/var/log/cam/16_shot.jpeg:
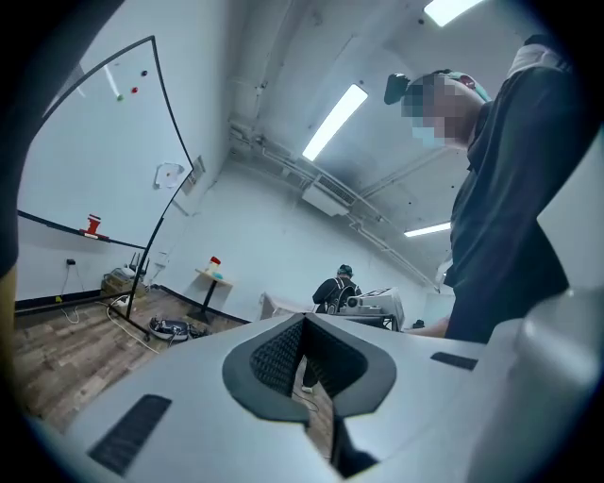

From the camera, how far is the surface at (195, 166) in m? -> 1.65 metres.
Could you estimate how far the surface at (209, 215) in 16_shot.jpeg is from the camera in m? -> 2.38 metres.
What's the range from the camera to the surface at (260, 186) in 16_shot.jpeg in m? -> 2.84 metres.
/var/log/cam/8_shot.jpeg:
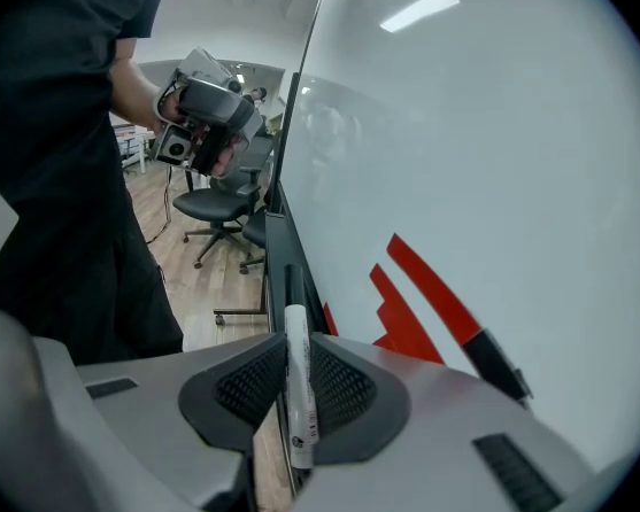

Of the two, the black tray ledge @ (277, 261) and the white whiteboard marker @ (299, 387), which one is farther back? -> The black tray ledge.
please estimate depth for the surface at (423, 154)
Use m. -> 0.07 metres.
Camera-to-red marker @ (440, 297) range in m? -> 0.07 metres.
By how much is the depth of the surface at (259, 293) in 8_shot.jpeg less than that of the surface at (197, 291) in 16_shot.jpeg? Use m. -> 1.01 metres.
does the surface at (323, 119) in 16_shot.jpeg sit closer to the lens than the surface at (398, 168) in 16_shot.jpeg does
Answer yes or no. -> Yes.
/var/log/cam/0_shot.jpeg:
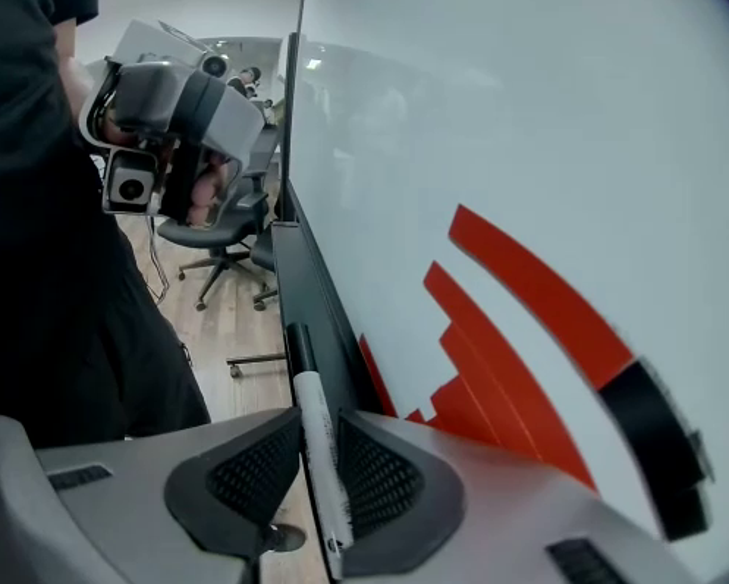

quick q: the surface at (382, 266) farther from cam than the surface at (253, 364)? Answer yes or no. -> No.
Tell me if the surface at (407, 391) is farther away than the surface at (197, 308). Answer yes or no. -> No.
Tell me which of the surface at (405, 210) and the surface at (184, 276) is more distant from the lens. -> The surface at (184, 276).
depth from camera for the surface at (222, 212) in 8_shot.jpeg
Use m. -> 0.95 metres.
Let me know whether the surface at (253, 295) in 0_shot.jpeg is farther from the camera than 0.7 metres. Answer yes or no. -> Yes.
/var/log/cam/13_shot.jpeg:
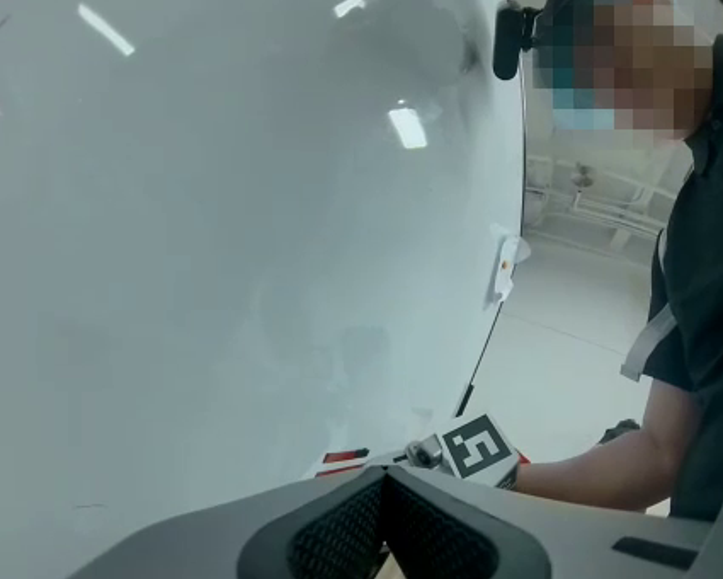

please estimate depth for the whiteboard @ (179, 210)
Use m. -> 0.09 metres.
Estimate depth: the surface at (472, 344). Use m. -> 0.62 metres.
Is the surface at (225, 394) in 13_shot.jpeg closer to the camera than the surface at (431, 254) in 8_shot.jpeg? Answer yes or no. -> No.
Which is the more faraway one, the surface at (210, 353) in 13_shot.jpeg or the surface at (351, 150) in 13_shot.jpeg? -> The surface at (351, 150) in 13_shot.jpeg.
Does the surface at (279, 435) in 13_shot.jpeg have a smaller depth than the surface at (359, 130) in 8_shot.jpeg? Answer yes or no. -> No.
